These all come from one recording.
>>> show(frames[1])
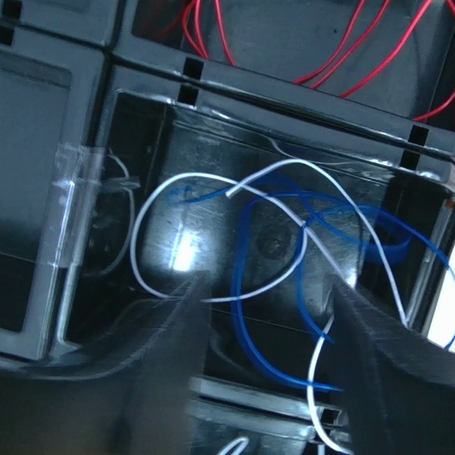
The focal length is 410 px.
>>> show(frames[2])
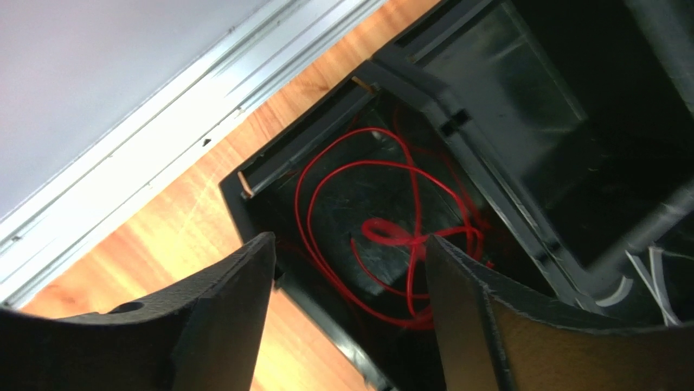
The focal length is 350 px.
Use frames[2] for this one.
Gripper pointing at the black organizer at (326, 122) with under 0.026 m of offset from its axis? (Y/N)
Y.
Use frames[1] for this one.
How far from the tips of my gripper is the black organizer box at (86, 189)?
About 0.075 m.
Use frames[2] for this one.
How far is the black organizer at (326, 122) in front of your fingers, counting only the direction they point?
About 0.087 m.
